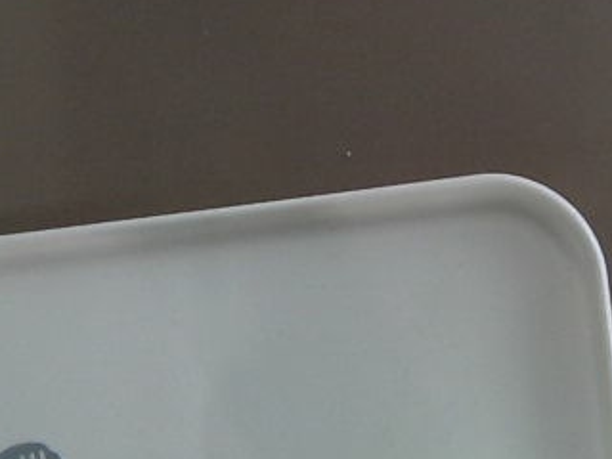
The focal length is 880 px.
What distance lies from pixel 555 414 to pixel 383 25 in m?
0.135

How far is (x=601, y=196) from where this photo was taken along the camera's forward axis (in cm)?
26.6

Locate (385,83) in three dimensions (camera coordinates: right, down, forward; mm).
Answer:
(26, -48, 285)

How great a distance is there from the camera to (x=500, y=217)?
273 millimetres

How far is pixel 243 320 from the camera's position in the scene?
0.982ft

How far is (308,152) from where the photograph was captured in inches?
11.54

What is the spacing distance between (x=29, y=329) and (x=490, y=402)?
16.0 centimetres

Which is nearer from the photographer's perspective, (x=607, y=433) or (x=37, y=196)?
(x=607, y=433)

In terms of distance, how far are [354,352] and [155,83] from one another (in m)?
0.114

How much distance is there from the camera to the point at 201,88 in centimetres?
30.4

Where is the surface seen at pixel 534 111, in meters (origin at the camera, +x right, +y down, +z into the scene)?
(0.072, -0.037, 0.271)

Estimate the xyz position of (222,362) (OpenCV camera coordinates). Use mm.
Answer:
(-27, 44, 302)

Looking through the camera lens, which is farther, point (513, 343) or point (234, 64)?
point (234, 64)

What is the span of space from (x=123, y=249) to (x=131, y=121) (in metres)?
0.044

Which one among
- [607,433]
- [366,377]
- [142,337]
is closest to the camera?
[607,433]

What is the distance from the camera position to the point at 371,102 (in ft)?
0.940

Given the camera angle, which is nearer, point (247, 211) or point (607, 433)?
point (607, 433)

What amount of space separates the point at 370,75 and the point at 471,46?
0.034 m

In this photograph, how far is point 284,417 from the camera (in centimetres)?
29.6

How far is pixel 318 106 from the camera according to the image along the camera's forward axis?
0.958 ft

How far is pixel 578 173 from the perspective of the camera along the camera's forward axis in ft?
0.879

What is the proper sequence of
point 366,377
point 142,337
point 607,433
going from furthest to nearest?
point 142,337
point 366,377
point 607,433
